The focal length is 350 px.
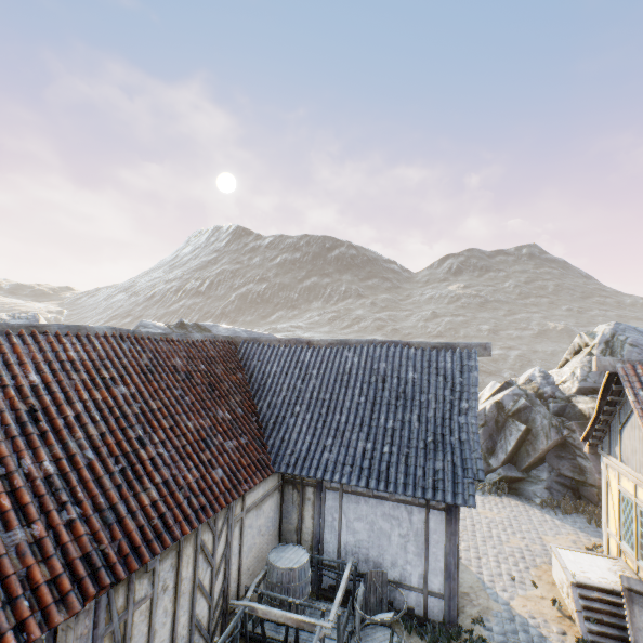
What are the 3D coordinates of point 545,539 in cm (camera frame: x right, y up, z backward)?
(716, -701, -1102)

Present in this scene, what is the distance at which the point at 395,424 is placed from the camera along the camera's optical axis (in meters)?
8.08

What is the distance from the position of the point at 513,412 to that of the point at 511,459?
2076mm

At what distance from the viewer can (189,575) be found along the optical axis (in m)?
5.60

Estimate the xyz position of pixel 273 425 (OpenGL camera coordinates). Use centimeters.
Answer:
(-122, -268, -883)

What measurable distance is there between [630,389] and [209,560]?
9671 mm

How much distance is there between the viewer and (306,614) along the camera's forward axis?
747 cm

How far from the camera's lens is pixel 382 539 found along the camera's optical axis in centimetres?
791

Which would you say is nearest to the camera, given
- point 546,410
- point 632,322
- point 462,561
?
point 462,561

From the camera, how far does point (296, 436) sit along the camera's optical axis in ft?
27.6

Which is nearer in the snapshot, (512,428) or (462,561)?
(462,561)

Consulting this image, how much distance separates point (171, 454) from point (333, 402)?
4.04 m

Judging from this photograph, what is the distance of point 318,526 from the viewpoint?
331 inches

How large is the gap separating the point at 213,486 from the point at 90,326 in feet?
12.9

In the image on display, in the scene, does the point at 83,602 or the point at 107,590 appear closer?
the point at 83,602

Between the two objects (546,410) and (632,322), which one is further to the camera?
(632,322)

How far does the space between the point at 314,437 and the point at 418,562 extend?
348 cm

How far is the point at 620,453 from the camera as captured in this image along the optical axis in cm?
911

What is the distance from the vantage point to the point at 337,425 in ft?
27.5

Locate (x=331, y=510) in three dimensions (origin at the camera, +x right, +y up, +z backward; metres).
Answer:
(0.25, -4.57, -8.36)

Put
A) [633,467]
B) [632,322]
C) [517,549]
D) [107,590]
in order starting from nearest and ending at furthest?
[107,590] → [633,467] → [517,549] → [632,322]

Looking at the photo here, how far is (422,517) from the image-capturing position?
7.66 m

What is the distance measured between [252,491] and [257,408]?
7.83 ft
